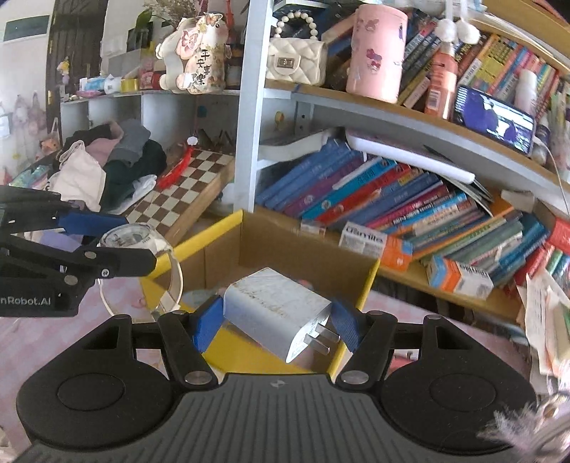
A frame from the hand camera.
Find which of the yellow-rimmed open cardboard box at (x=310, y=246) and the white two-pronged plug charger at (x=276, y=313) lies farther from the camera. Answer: yellow-rimmed open cardboard box
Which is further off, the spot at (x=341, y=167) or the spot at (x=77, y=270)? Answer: spot at (x=341, y=167)
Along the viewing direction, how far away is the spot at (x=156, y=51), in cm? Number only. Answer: 39.1
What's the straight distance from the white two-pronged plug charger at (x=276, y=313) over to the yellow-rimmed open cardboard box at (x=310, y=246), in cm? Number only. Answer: 28.3
